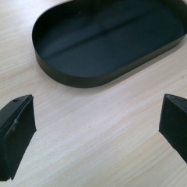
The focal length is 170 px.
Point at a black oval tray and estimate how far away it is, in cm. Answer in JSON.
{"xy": [110, 37], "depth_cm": 29.3}
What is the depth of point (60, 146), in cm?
20.4
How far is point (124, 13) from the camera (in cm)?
32.4
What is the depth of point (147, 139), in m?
0.22
